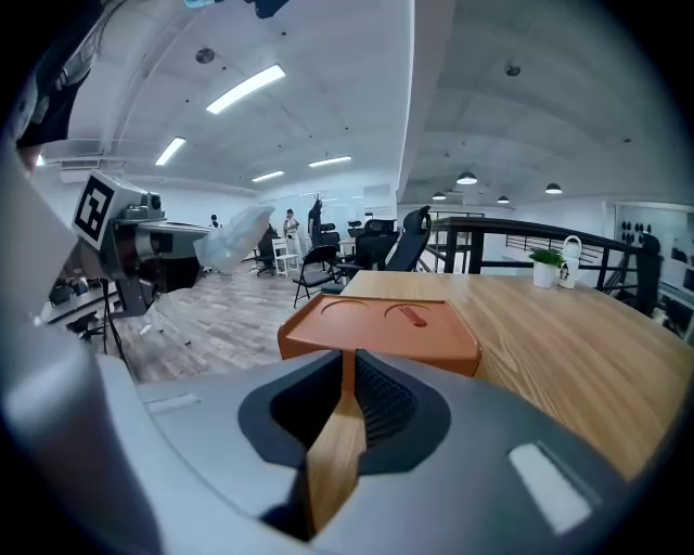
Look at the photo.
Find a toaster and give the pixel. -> I don't see any toaster in this image.
Do you have the box in sight? (yes/no) -> Yes
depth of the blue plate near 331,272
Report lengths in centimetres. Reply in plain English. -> I can't tell, because I don't see any blue plate.
